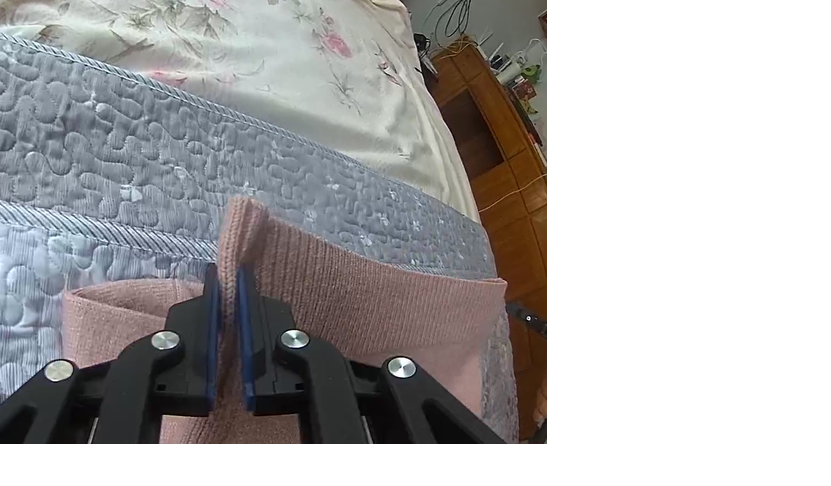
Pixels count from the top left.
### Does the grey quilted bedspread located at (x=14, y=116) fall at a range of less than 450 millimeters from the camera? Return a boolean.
true

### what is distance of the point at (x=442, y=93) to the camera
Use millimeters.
1922 millimeters

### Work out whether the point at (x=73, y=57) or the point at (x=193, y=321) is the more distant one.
the point at (x=73, y=57)

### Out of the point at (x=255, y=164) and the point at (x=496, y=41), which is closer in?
the point at (x=255, y=164)

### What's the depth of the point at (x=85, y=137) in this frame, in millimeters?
243 millimeters

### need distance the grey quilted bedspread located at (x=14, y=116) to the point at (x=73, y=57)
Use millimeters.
87 millimeters

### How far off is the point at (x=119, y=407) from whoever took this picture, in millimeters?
54 millimeters

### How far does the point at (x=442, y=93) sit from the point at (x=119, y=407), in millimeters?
2338 millimeters

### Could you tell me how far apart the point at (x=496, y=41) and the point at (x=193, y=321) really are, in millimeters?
2682 millimeters

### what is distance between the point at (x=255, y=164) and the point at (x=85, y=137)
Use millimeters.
190 millimeters

